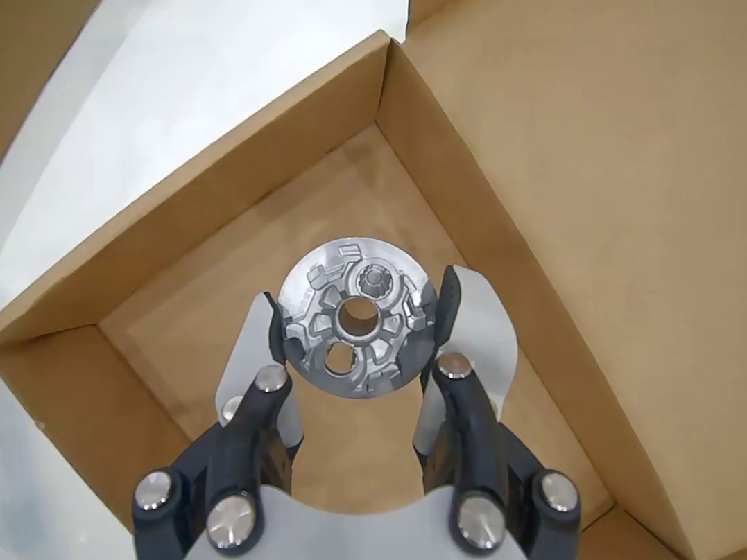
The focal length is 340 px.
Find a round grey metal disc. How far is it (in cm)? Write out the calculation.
Position in the image: (316, 329)
Endpoints: (357, 237), (357, 398)
Size in the image = 398 − 237 = 161 px
True size ≈ 5.9 cm
Distance from the camera = focal length × true size ÷ size in the image = 340 × 5.9 ÷ 161 = 12.5 cm
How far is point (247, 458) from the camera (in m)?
0.068
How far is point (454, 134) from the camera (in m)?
0.135
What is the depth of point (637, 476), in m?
0.176
